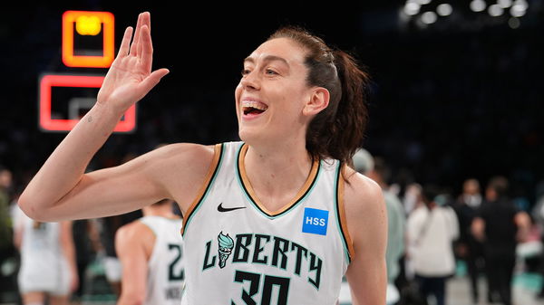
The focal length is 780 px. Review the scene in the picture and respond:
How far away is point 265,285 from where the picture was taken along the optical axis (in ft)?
7.43

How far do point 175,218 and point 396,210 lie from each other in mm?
2147

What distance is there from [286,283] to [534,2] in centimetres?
1840

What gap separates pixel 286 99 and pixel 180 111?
55.0 feet

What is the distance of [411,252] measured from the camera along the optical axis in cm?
934

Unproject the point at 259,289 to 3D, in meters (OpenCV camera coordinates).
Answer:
(-0.04, 0.40, 2.26)

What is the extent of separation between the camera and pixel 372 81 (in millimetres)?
2953

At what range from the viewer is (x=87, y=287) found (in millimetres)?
11141

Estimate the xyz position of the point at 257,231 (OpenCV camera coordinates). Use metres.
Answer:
(-0.04, 0.23, 2.31)

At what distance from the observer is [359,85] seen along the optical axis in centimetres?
272

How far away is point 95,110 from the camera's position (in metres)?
2.21

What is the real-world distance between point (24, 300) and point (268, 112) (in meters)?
5.81

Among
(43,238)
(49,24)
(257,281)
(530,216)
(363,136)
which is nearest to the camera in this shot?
(257,281)

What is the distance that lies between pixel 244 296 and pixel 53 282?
217 inches

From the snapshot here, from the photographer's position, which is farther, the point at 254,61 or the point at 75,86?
the point at 75,86

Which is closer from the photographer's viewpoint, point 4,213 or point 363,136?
point 363,136

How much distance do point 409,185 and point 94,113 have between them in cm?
994

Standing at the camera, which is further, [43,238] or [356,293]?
[43,238]

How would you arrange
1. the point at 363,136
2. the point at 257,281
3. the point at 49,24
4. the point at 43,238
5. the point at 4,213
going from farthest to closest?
1. the point at 49,24
2. the point at 4,213
3. the point at 43,238
4. the point at 363,136
5. the point at 257,281

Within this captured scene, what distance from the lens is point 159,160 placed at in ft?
7.80

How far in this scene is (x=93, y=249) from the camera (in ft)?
38.8

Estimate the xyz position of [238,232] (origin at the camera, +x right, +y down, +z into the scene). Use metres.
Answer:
(-0.10, 0.24, 2.31)

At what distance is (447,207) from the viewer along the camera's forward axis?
32.2 ft
